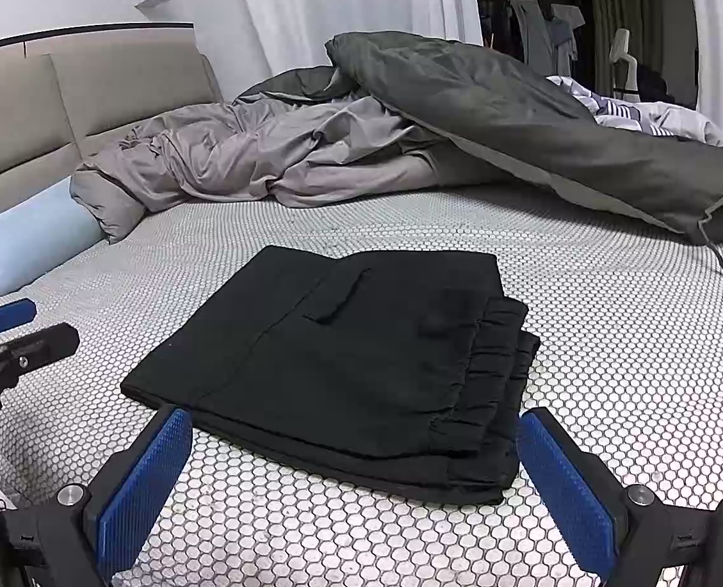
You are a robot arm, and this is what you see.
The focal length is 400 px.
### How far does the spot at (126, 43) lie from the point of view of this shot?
Approximately 1.142 meters

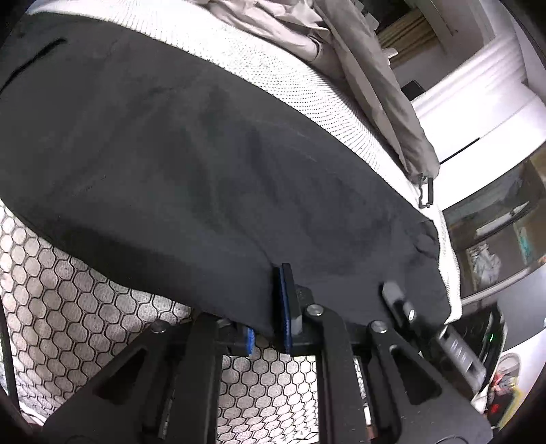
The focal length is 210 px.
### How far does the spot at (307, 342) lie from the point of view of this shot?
Approximately 0.071 meters

